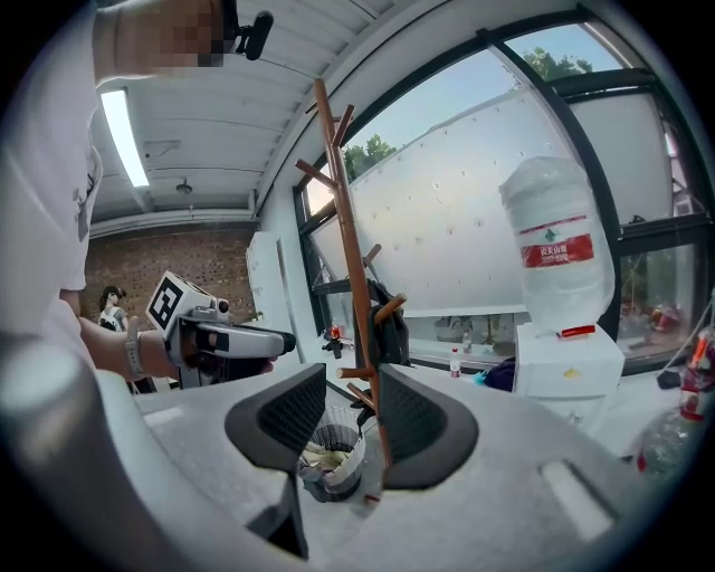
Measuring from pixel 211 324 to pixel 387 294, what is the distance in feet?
0.952

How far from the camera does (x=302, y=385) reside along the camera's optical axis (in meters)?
0.074

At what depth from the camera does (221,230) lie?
2423 mm

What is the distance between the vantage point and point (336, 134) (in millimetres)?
295

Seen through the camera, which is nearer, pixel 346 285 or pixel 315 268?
pixel 346 285

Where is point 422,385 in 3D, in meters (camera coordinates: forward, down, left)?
(0.071, 0.050, -0.033)

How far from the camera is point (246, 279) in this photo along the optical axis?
264.1 centimetres

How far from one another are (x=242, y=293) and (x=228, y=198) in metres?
1.672

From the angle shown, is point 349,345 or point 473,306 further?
point 349,345

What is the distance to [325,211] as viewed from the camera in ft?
5.797

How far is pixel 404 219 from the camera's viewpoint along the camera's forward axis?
1.155m

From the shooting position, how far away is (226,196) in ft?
7.359

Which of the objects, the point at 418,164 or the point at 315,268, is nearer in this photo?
the point at 418,164

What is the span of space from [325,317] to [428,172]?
1977 mm

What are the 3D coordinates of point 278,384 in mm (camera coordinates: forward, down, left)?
(65, 46, 34)

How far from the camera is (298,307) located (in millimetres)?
2092

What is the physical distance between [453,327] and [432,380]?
1.305m
